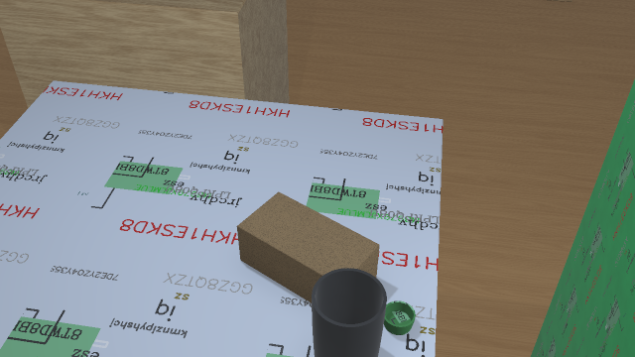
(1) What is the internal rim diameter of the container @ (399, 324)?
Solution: 0.04 meters
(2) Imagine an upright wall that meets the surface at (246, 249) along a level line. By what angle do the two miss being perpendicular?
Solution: 90°
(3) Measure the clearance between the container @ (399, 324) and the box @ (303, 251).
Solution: 0.04 meters
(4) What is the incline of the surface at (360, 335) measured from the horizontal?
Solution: 89°
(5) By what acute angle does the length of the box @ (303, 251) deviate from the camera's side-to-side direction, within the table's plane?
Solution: 37°
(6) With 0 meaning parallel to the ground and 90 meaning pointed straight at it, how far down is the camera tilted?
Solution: 40°
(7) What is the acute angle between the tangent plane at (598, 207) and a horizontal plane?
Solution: 90°
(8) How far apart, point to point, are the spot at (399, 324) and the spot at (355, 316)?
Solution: 0.07 meters
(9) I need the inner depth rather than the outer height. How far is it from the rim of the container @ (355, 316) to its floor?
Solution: 0.12 meters
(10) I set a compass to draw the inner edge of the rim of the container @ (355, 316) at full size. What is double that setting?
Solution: 0.08 meters
